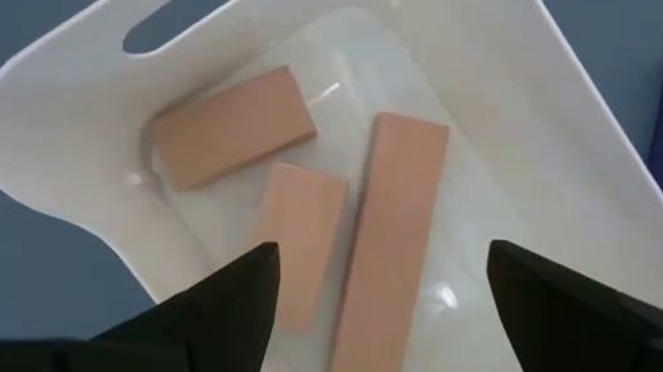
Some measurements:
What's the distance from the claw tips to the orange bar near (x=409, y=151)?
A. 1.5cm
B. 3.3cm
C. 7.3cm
C. 7.3cm
